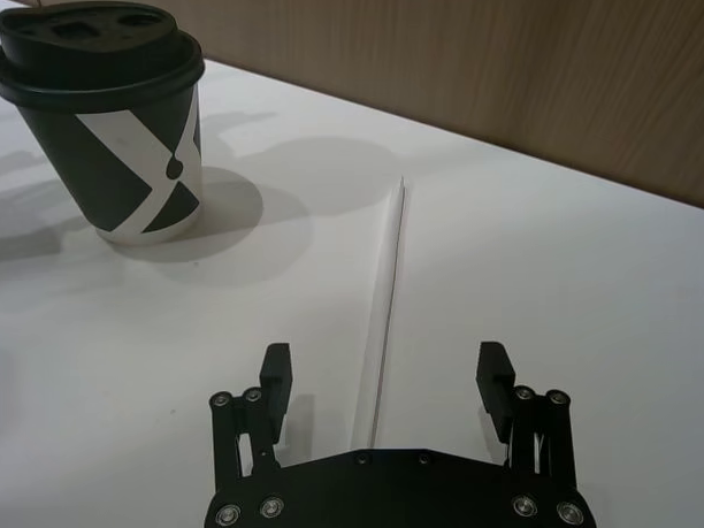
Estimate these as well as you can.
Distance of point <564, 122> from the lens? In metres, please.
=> 0.312 metres
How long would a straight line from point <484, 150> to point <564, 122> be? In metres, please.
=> 0.056 metres
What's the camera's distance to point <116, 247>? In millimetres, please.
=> 243 millimetres
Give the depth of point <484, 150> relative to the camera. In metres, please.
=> 0.337 metres
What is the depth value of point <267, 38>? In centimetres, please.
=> 38.1 centimetres
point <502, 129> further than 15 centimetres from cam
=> Yes
